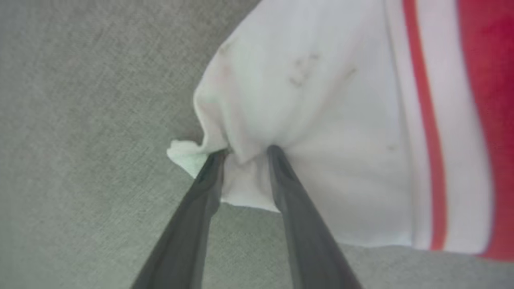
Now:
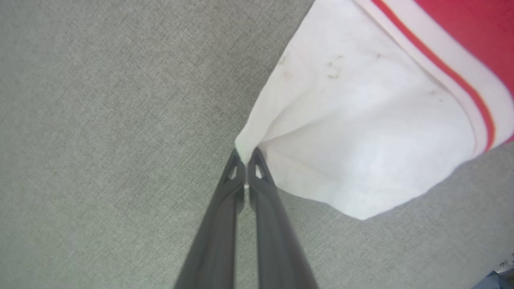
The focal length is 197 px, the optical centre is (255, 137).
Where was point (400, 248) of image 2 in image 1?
out of view
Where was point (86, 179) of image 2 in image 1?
[80, 232]
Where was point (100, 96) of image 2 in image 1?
[80, 144]
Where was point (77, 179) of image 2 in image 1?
[69, 230]
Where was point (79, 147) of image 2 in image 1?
[64, 199]
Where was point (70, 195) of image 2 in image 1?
[64, 242]
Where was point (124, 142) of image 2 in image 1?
[120, 203]
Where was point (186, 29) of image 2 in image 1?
[201, 63]
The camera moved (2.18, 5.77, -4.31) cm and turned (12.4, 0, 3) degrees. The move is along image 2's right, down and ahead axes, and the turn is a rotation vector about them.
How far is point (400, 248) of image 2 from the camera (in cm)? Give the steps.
In image 1: out of view, so can't triangulate
Depth ≈ 13.6 cm
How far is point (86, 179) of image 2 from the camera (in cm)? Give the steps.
In image 1: (80, 232)
Lens distortion: too large to triangulate
Depth ≈ 14.6 cm
